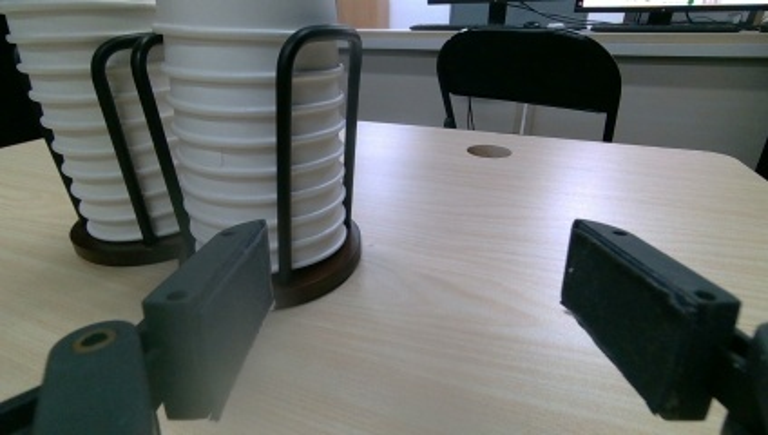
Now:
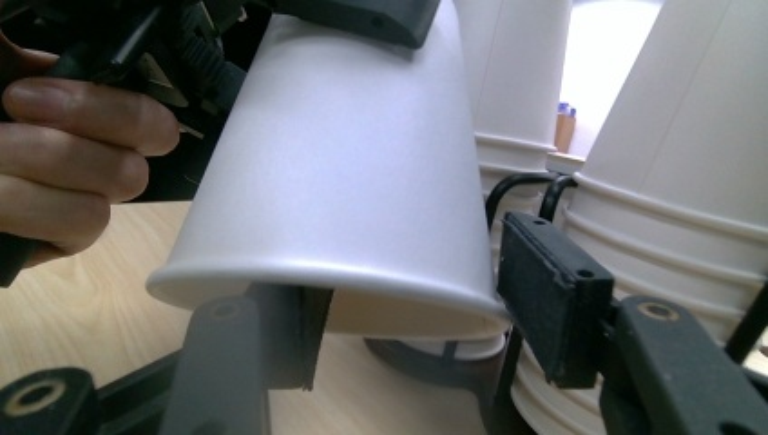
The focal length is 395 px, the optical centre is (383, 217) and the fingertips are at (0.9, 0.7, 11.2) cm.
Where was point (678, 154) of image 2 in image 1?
out of view
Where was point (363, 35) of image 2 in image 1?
out of view
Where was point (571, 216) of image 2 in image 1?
[172, 70]
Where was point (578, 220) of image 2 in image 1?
[179, 71]
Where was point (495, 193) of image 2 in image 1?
[94, 63]
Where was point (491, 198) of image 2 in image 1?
[94, 69]
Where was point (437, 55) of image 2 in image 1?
out of view
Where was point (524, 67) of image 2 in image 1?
out of view
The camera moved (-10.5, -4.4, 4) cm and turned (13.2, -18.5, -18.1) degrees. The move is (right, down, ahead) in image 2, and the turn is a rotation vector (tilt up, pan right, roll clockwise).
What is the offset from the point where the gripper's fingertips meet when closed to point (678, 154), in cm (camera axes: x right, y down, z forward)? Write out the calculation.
In image 1: out of view, so can't triangulate
Estimated depth: about 14.5 cm
Right of the camera: about 11.0 cm
Down from the camera: about -2.3 cm
Offset = (right, down, depth) - fingertips = (11.0, -2.3, 14.5) - (0.9, 0.7, 11.2) = (10.1, -3.0, 3.3) cm
Between the fingers? no
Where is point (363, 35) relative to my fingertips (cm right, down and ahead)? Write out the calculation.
In image 1: out of view, so can't triangulate
Estimated depth: about 9.7 cm
Right of the camera = (x - centre x) * depth / focal length = (363 - 383) * 9.7 / 395 = -0.5 cm
Down from the camera = (y - centre y) * depth / focal length = (35 - 217) * 9.7 / 395 = -4.5 cm
Offset = (right, down, depth) - fingertips = (-0.5, -4.5, 9.7) - (0.9, 0.7, 11.2) = (-1.4, -5.2, -1.5) cm
Between the fingers? no
